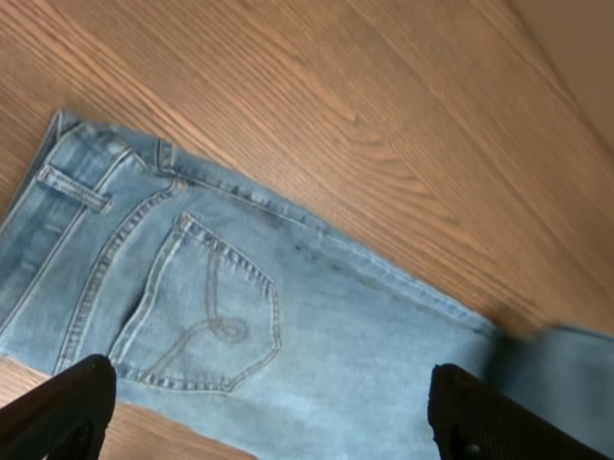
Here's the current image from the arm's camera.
How far is the denim seen at (155, 266) laterally from where the fingertips are? Use millimeters. -> left by 96
Would moving the gripper 100 millimetres in its pointing direction leave it still before the denim seen at (155, 266)? -> yes
How far into the scene is the back pocket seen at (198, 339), counting from the camera? Use millimeters. -> 359
From the wrist camera view, is the back pocket on the gripper's left side? -> yes
